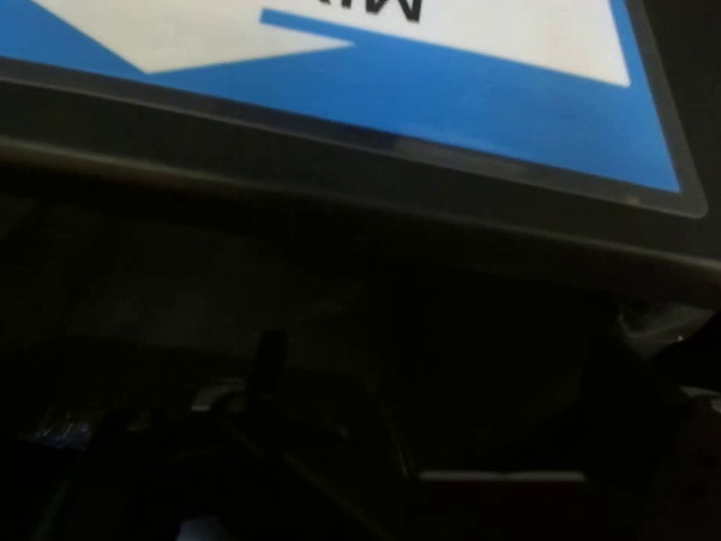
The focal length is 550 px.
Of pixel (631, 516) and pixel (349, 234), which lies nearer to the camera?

pixel (631, 516)

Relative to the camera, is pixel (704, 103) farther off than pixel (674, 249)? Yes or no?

yes

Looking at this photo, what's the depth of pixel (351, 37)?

~160 mm

